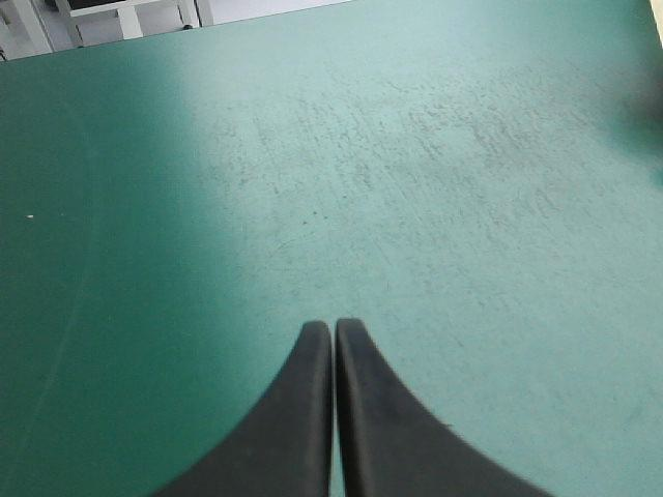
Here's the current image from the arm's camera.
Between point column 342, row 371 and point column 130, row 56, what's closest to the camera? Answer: Point column 342, row 371 is the nearer one.
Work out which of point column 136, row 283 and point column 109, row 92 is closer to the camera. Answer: Looks like point column 136, row 283.
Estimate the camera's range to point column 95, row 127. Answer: About 53.3cm from the camera.
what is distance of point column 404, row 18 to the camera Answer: Roughly 67.9cm from the viewpoint.
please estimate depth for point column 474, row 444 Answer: I'd estimate 26.9cm.
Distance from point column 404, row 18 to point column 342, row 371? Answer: Around 66.4cm.
